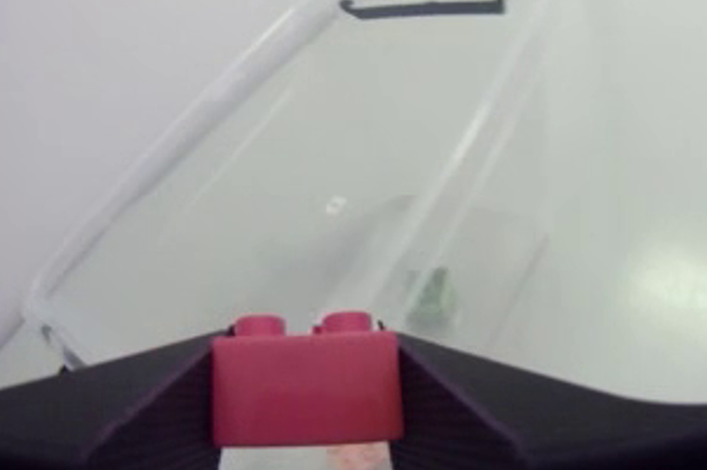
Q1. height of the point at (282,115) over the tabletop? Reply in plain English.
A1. Its height is 133 millimeters.

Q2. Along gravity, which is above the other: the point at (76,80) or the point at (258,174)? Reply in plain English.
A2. The point at (76,80) is higher.

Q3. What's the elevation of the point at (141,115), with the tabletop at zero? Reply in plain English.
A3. It's 79 millimeters up.

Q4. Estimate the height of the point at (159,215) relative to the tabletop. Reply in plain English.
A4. It's 152 millimeters up.

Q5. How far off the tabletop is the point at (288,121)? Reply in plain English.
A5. It's 128 millimeters up.

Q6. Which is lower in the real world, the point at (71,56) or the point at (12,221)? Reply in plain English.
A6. It's the point at (12,221).

